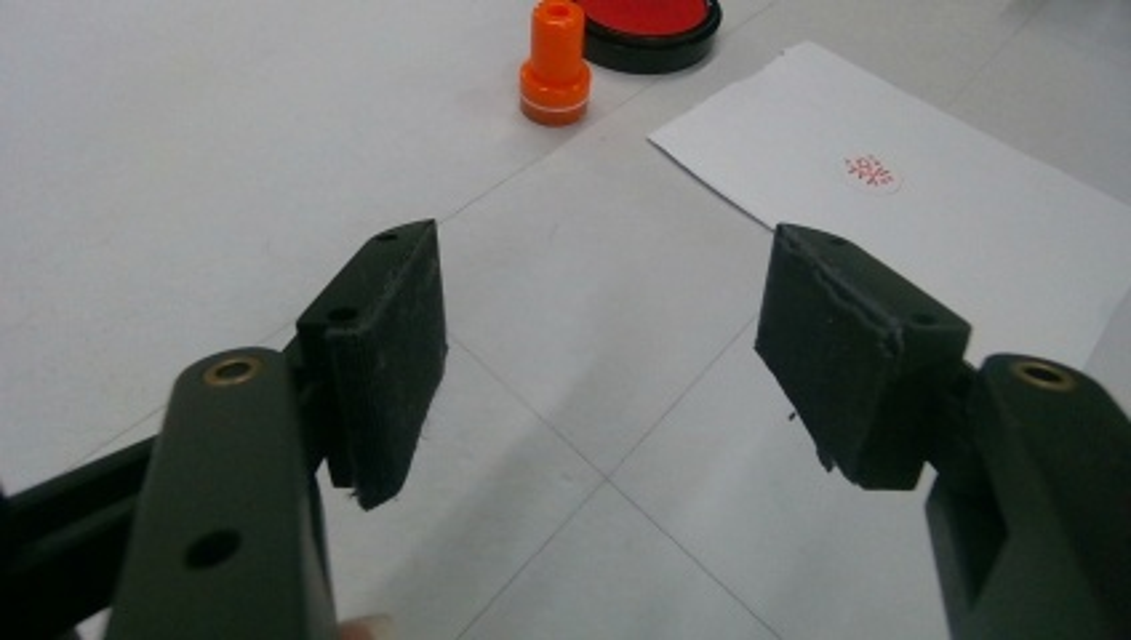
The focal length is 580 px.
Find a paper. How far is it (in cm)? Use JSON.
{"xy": [817, 148], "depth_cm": 21.4}
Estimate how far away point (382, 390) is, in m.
0.079
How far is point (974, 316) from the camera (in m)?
0.175
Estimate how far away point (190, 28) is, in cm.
23.3
